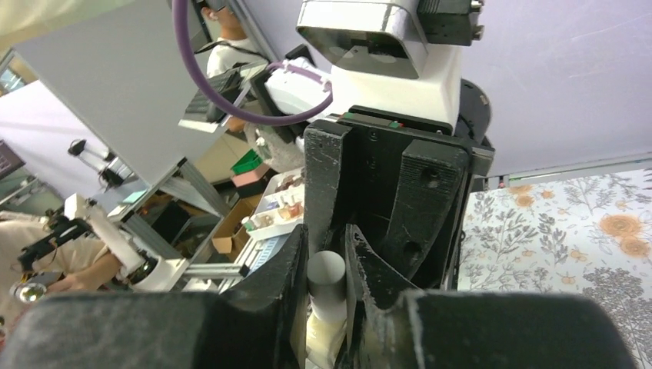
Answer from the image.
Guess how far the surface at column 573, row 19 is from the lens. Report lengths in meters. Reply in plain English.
The camera sees the surface at column 573, row 19 at a depth of 0.517 m.
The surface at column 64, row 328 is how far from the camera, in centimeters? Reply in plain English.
In this image, the depth of the surface at column 64, row 328 is roughly 3.2 cm.
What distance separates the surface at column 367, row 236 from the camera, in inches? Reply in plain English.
The distance from the camera to the surface at column 367, row 236 is 7.1 in.
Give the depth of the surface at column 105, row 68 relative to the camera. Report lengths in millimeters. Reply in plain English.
The distance from the camera to the surface at column 105, row 68 is 1951 mm.
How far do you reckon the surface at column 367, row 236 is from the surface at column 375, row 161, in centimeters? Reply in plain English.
A straight line from the surface at column 367, row 236 to the surface at column 375, row 161 would be 4.7 cm long.
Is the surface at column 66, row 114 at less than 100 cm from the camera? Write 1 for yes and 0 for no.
0
